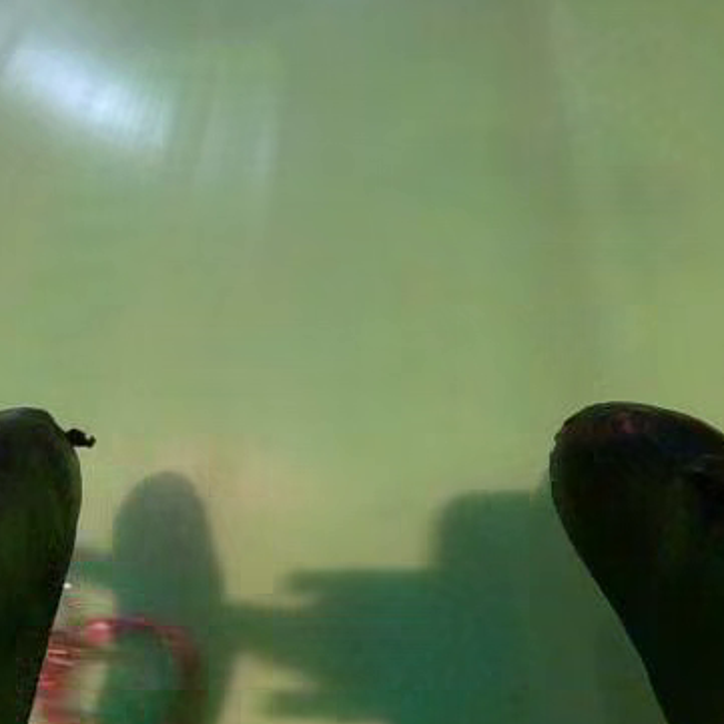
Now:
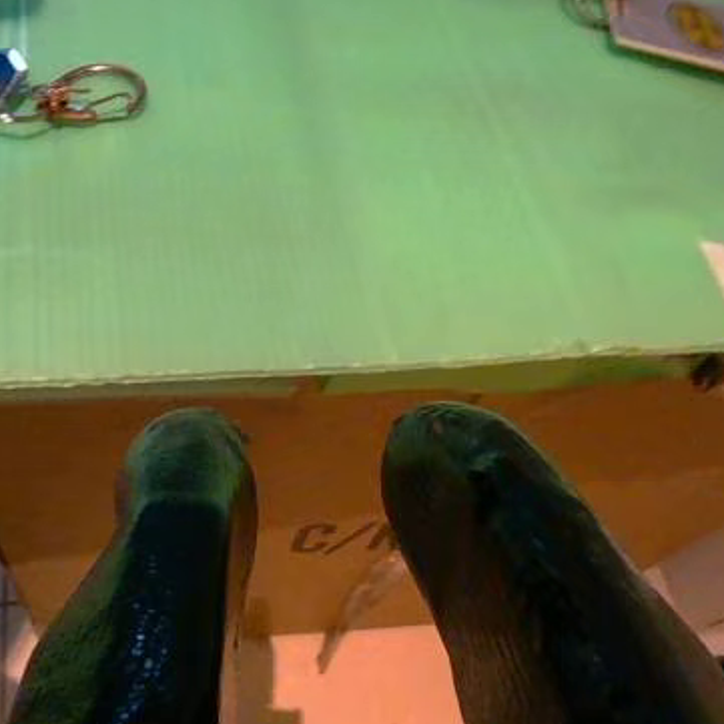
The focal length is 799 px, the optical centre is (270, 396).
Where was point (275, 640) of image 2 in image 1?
out of view
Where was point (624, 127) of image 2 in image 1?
out of view
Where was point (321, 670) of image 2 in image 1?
out of view
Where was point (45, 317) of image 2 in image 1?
out of view
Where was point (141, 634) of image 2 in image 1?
on the gripper
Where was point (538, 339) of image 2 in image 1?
out of view
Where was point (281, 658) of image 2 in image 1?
out of view
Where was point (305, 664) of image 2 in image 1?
out of view
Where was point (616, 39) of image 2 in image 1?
out of view
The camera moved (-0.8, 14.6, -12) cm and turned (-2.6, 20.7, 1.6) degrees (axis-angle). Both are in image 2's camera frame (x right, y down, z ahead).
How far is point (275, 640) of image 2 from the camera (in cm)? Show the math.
In image 1: out of view, so can't triangulate
Depth by eye ≈ 72.4 cm
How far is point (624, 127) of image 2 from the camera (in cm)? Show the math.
In image 1: out of view, so can't triangulate
Depth by eye ≈ 24.3 cm
